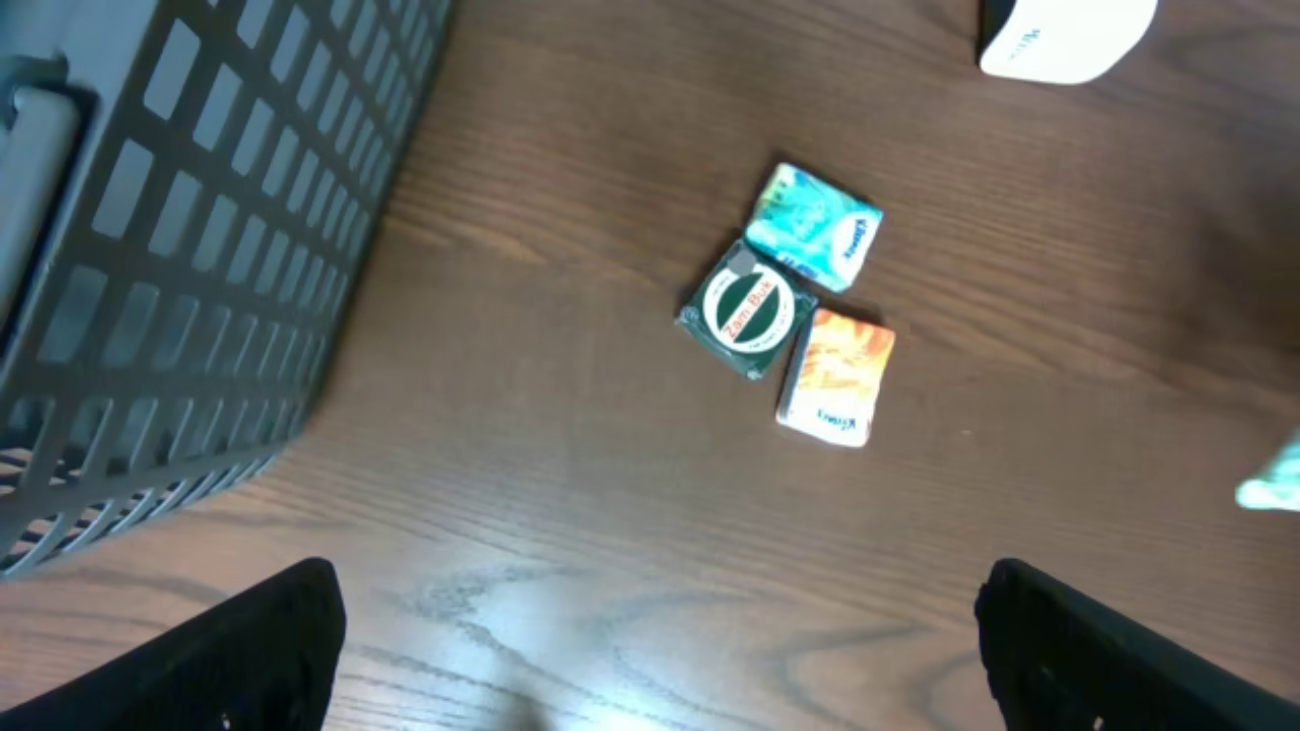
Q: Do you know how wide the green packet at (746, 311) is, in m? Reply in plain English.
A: 0.063m, roughly.
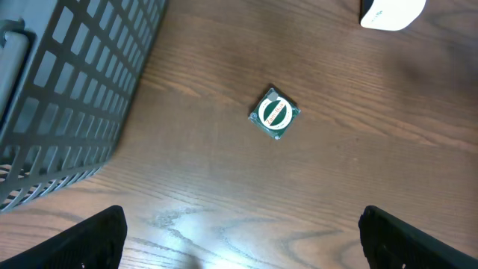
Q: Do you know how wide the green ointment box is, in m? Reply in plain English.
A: 0.065m, roughly.
